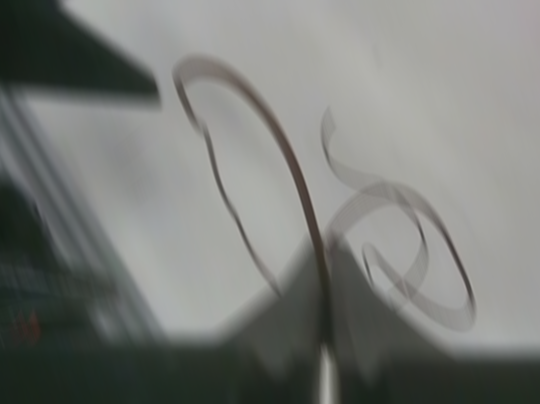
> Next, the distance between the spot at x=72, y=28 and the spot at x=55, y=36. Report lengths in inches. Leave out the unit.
0.3
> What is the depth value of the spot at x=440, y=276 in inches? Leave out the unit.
14.6
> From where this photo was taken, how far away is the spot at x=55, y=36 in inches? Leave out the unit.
8.1
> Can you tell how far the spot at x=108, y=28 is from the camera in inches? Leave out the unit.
19.9
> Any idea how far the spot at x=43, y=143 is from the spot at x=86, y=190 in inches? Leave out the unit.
2.8
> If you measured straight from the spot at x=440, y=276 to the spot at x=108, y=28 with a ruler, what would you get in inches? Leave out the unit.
15.0
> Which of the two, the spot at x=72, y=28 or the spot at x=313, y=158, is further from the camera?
spot at x=313, y=158
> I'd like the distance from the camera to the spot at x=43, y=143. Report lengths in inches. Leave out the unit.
19.8
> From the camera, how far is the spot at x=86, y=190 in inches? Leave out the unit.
18.7
